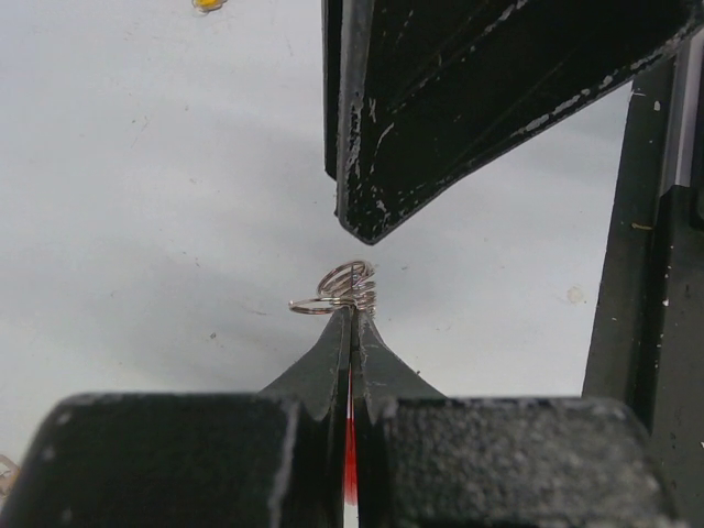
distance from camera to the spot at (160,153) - 36.7 cm
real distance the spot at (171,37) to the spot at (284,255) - 26.9 cm
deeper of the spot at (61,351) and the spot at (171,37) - the spot at (171,37)
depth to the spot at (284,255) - 32.4 cm
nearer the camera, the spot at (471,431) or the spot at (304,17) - the spot at (471,431)
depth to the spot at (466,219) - 32.8 cm
